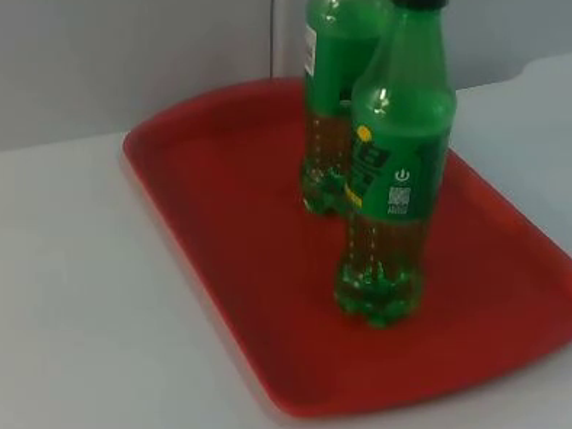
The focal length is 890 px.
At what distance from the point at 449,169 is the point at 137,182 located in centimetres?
25.8

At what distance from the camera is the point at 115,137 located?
0.78 metres

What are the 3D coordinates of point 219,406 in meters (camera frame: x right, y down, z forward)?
(-0.040, 0.117, 0.540)

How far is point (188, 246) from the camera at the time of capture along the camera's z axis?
2.114 ft

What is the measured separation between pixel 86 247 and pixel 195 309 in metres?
0.11

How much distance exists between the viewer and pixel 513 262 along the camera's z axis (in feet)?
2.16

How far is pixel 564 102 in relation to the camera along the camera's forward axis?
2.824ft

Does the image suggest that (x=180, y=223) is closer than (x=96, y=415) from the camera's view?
No

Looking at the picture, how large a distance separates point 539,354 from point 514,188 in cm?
20.7

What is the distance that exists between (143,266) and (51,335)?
0.09m

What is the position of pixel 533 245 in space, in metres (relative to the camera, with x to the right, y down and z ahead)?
(0.186, 0.023, 0.667)

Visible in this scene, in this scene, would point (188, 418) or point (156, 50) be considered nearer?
point (188, 418)

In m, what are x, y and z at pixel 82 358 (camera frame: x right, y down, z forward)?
(-0.130, 0.092, 0.569)

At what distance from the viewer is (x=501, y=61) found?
90.2cm

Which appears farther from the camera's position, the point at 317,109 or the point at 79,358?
the point at 317,109

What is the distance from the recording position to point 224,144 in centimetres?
77.4

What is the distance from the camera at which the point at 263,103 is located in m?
0.80

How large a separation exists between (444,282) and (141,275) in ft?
0.71

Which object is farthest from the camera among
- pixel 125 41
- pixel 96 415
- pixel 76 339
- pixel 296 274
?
pixel 125 41

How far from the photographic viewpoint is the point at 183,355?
0.57 metres

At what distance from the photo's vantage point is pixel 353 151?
0.54m

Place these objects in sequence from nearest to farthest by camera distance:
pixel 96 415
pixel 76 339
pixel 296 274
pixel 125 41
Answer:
pixel 96 415, pixel 76 339, pixel 296 274, pixel 125 41

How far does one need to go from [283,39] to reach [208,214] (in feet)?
0.64
